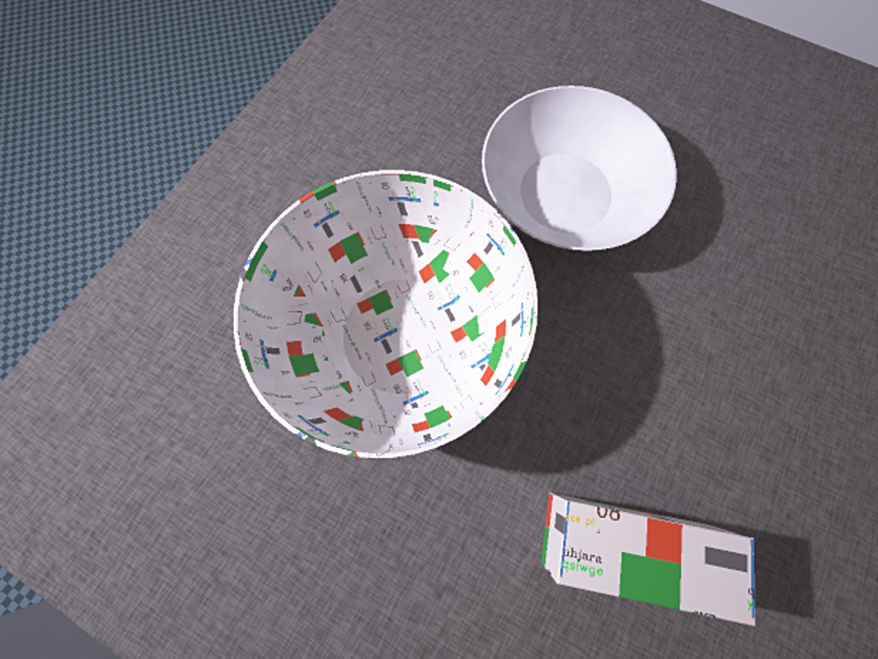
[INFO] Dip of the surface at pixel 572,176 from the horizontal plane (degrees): 0
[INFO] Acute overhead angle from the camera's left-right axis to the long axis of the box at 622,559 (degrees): 11
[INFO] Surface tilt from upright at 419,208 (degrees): 19
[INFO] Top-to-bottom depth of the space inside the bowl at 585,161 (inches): 1.8
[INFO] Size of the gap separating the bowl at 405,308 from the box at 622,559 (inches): 3.2
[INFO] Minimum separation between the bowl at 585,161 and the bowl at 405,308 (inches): 1.2
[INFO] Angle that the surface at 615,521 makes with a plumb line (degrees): 90
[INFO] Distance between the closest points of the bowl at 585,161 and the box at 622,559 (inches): 7.7
